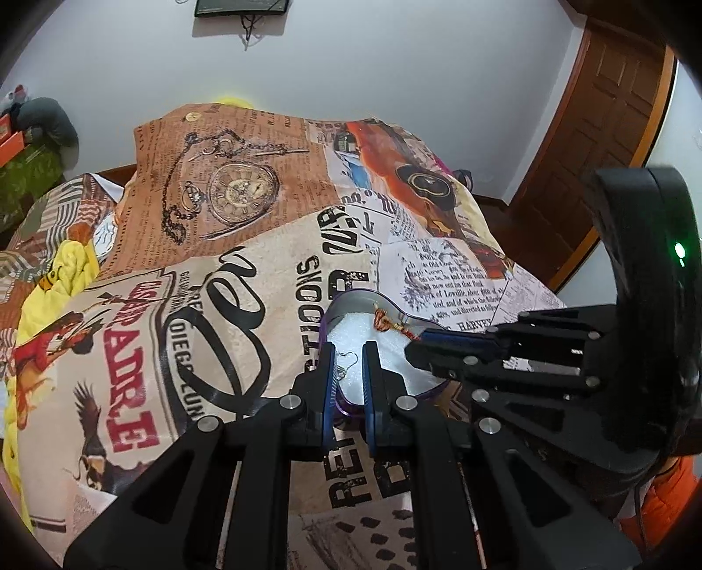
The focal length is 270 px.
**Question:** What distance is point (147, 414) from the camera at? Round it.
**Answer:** 12 cm.

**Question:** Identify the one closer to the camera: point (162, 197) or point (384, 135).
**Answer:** That would be point (162, 197).

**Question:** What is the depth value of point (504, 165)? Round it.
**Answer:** Close to 168 cm.

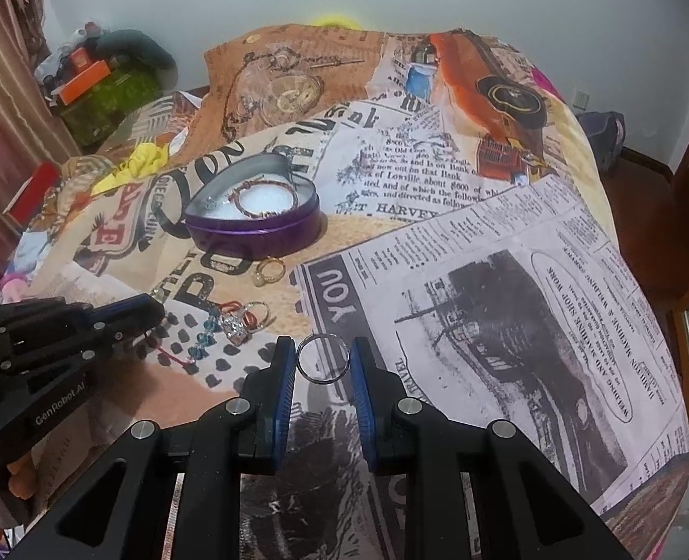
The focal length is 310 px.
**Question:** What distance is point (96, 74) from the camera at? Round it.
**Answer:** 83 cm.

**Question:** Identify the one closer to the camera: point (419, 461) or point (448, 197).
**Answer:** That would be point (419, 461).

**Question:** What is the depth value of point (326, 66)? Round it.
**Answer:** Close to 48 cm.

